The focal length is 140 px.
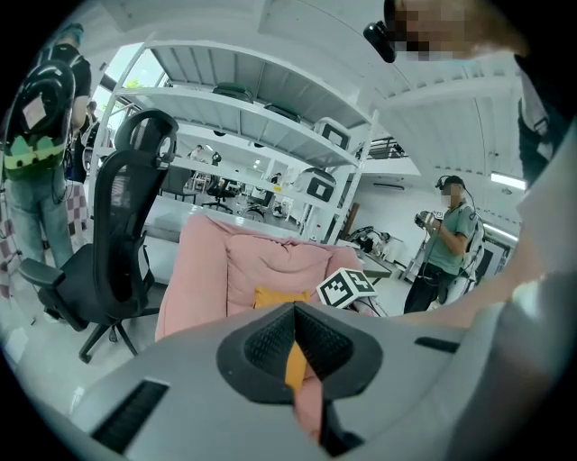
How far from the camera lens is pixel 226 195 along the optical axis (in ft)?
8.631

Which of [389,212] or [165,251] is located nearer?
[165,251]

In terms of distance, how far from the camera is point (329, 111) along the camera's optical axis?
0.945 m

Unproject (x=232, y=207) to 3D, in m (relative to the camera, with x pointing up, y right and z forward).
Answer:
(0.561, -1.381, 3.057)

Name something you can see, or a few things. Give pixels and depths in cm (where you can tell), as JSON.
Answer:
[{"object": "cushion", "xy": [270, 296], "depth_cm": 35.5}, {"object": "person", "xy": [446, 242]}]

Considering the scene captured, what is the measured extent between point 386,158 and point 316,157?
136.12 inches

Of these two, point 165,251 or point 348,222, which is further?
point 348,222

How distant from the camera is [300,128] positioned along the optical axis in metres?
0.750

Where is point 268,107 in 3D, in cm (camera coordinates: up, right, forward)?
(92.4, -16.4, 79.9)

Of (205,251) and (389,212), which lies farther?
(389,212)

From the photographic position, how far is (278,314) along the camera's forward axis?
85mm

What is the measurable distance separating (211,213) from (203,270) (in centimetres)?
109.4

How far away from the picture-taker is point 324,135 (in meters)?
0.868

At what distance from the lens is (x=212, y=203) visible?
8.360ft

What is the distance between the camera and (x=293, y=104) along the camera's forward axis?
3.333 feet

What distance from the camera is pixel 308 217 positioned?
1518 millimetres

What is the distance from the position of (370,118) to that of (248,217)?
5.232ft

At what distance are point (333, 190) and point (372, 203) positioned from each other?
3816 mm
